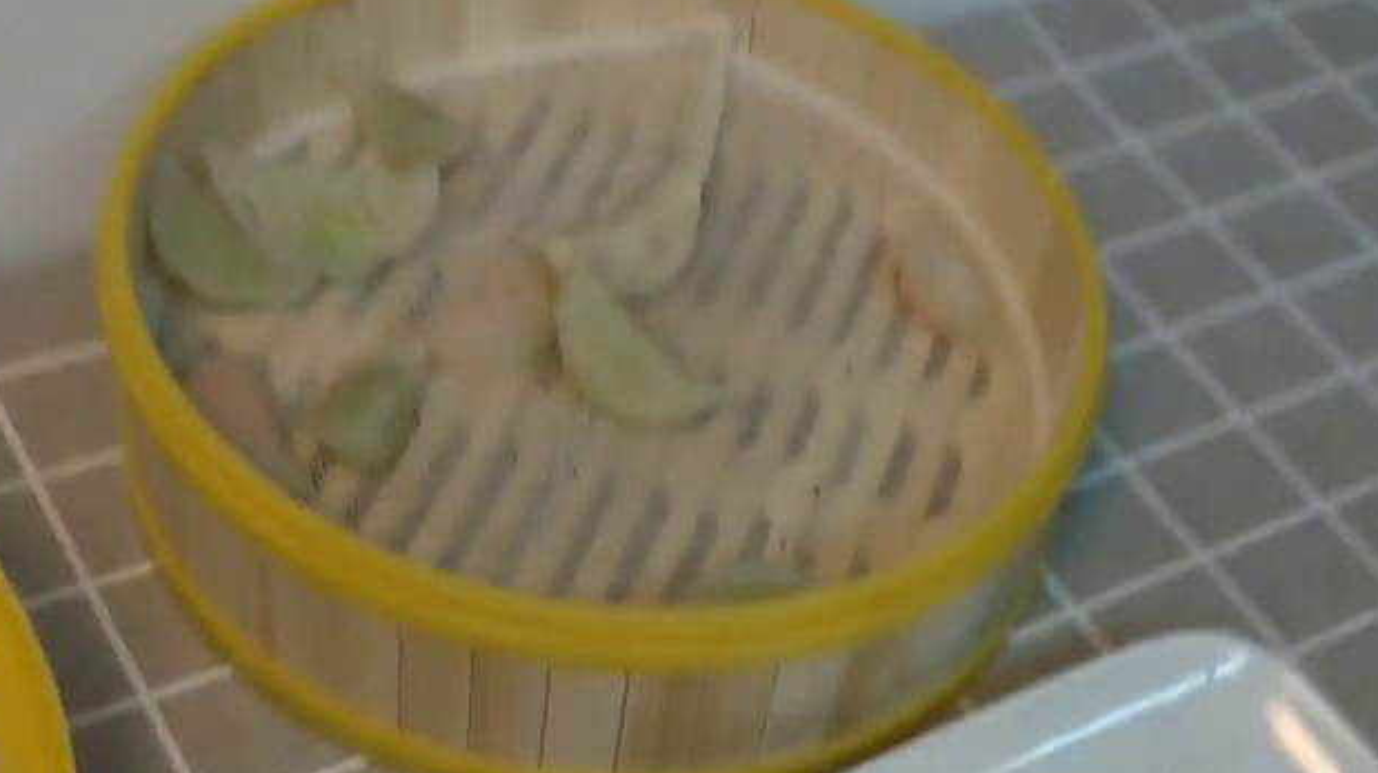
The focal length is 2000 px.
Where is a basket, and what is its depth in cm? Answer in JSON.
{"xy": [465, 598], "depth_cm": 44.2}
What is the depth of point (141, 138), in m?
0.506
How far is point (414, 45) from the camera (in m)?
0.593
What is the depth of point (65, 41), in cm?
54.6
